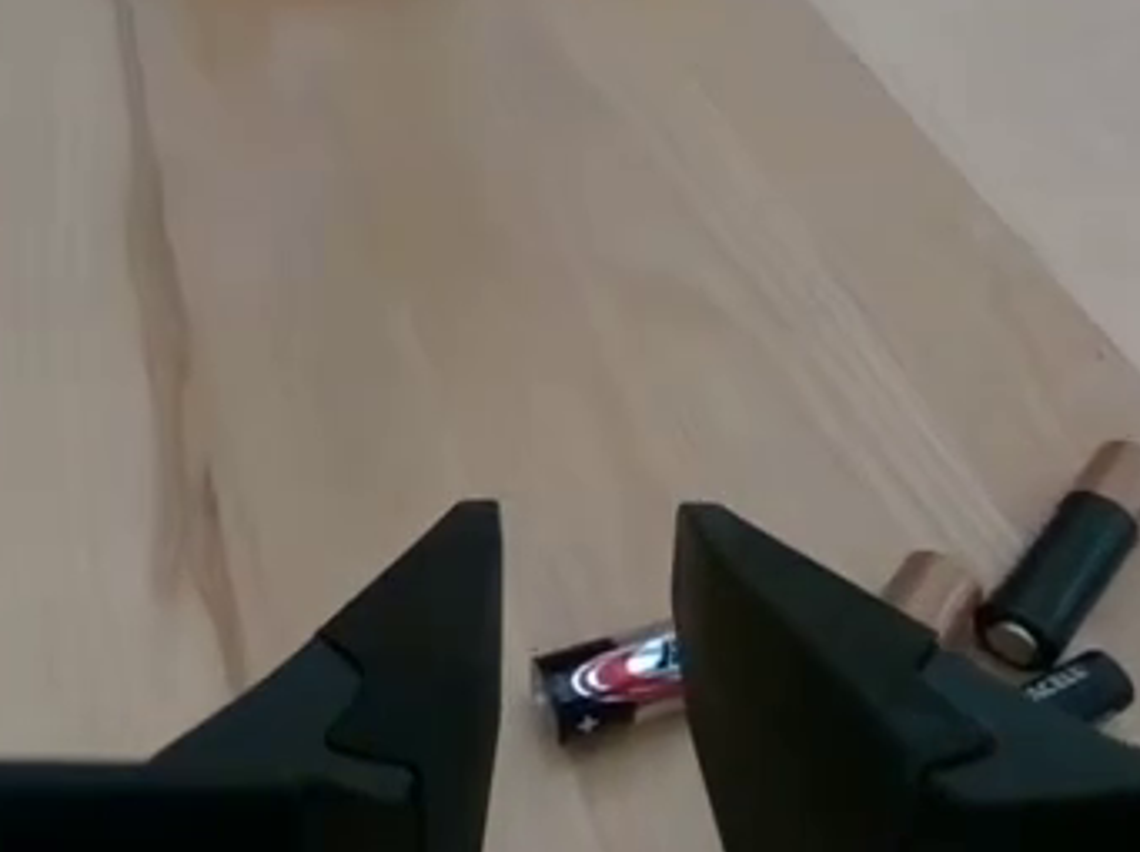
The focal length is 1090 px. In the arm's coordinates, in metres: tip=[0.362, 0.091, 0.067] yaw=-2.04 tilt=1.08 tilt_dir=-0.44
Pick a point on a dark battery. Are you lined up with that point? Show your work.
Dark battery: at (606, 679)
Spot straight below the gripper: (587, 795)
Offset right in the picture ≈ 0.004 m
Offset up in the picture ≈ 0.014 m
Picture right, in the arm's axes = (cos(yaw), sin(yaw)) = (cos(-2.04), sin(-2.04)) = (-0.452, -0.892)
Picture up, in the arm's axes = (-sin(yaw), cos(yaw)) = (0.892, -0.452)
Move = offset right × picture right + offset up × picture up = 0.004 × (-0.452, -0.892) + 0.014 × (0.892, -0.452) = (0.011, -0.010) m
New position = tip + move = (0.362, 0.091) + (0.011, -0.010) = (0.373, 0.081) m
Distance to move = √(0.011² + (-0.010)²) = 0.015 m
Lined up (within 0.02 m)? 0.015 < 0.02, so yes
